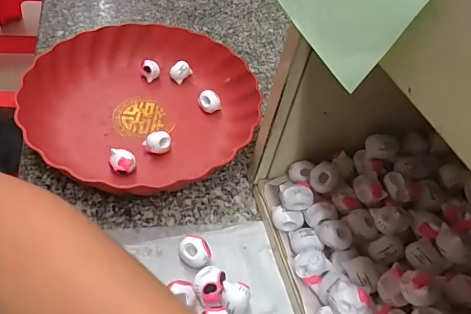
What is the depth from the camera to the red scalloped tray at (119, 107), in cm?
42.4
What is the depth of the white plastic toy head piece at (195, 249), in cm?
31.8
